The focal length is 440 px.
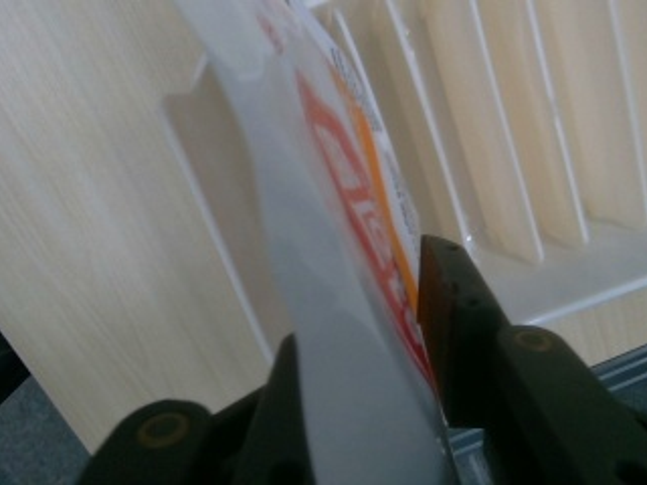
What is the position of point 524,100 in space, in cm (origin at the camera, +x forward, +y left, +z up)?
(18.3, -8.7, 6.2)

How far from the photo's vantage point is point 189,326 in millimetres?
270

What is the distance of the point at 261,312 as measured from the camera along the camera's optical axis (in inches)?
10.50

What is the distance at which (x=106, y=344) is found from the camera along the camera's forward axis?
27.4 centimetres

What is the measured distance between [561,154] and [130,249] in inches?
8.99

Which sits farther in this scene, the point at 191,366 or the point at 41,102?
the point at 191,366

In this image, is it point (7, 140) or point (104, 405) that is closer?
point (7, 140)

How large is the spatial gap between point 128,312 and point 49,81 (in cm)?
13.0

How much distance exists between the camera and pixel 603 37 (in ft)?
0.555

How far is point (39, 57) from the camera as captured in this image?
0.231 metres

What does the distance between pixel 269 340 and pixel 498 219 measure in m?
0.151

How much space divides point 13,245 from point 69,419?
114 millimetres

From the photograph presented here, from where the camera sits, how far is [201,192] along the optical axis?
0.248 meters

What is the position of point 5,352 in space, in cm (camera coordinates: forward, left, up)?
(54.9, 37.5, -13.1)

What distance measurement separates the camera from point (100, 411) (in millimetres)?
286

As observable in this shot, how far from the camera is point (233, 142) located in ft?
0.790

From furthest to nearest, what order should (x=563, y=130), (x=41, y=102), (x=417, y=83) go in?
(x=41, y=102) → (x=417, y=83) → (x=563, y=130)
